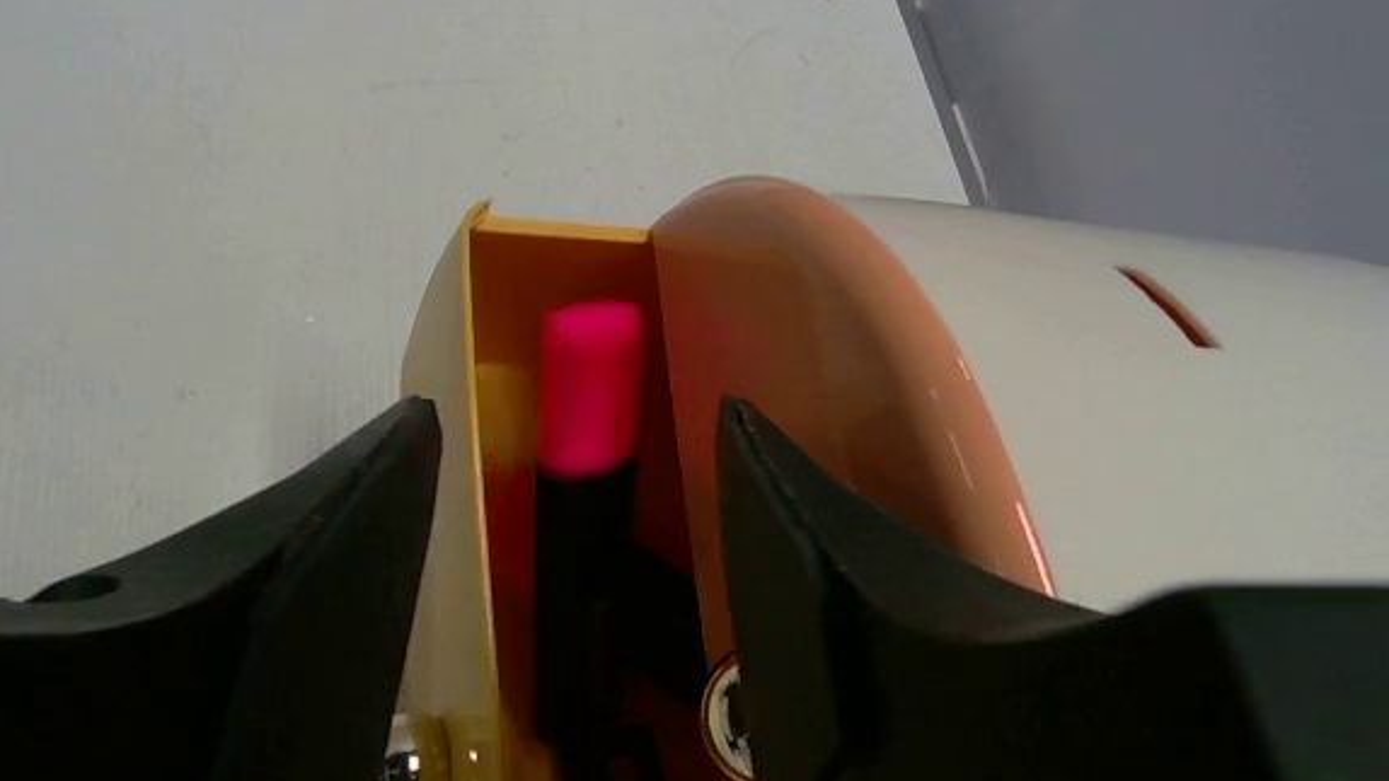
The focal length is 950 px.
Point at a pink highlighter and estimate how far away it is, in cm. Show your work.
Pixel: (591, 388)
Edge pixels: (569, 739), (595, 302)
Span in pixels = √((595 − 569)² + (739 − 302)²) = 438 px
Physical span ≈ 9.4 cm
Distance = focal length × physical span ÷ span in pixels = 950 × 9.4 ÷ 438 = 20.4 cm
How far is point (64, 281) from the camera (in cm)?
34.2
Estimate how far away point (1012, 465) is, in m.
0.128
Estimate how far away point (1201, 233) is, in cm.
44.0
